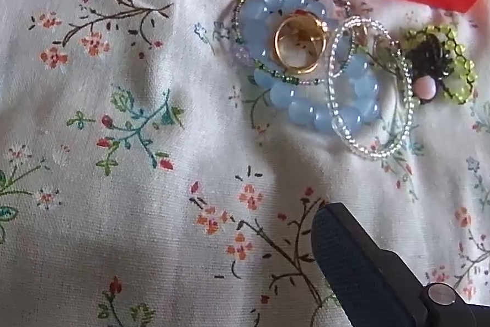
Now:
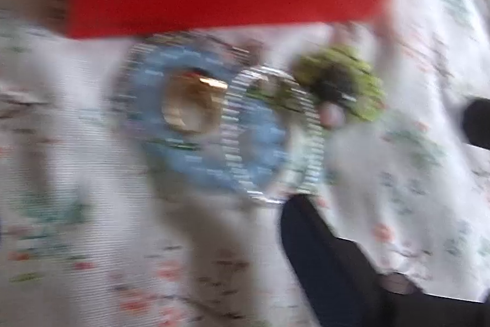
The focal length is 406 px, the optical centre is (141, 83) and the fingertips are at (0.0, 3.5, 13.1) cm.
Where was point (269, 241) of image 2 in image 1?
[353, 187]
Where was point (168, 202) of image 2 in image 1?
[259, 133]
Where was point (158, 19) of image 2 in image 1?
out of view
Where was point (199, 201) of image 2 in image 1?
[291, 134]
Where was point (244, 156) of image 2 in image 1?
[340, 104]
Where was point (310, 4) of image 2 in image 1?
out of view
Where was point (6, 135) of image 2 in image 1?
[114, 33]
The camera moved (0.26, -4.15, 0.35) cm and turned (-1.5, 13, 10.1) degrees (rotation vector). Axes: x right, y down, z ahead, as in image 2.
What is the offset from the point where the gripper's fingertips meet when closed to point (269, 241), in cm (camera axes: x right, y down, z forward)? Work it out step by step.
Match in image 1: (353, 187)
Lens distortion: large, but it mostly cancels out here
With the camera's turn undone = (353, 187) rotated by (1.5, -13, -10.1) degrees = (258, 140)
Disparity in y = 140 - 241 = -101 px
Pixels from centre = 140 - 83 = 57 px
Depth = (focal length · move down - pixels from centre · move ahead) / disparity = (406 · (-4.15) - 57 · 0.35) / (-101) = (-1684.9 - 19.95) / (-101) = -1704.85 / (-101) = 16.9 cm
Right of the camera ≈ 5.8 cm
Down from the camera ≈ 7.2 cm
Offset = (right, down, depth) - fingertips = (5.8, 7.2, 16.9) - (0.0, 3.5, 13.1) = (5.8, 3.7, 3.8) cm
Is that point where the fingertips would close? no
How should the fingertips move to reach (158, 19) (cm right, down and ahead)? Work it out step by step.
Match in image 1: out of view, so can't triangulate
Depth ≈ 18.6 cm
Right of the camera = (x - centre x) · depth / focal length = (158 - 141) · 18.6 / 406 = 0.8 cm
Down from the camera = (y - centre y) · depth / focal length = (19 - 83) · 18.6 / 406 = -2.9 cm
Offset = (right, down, depth) - fingertips = (0.8, -2.9, 18.6) - (0.0, 3.5, 13.1) = (0.8, -6.4, 5.5) cm
Is that point where the fingertips would close? no
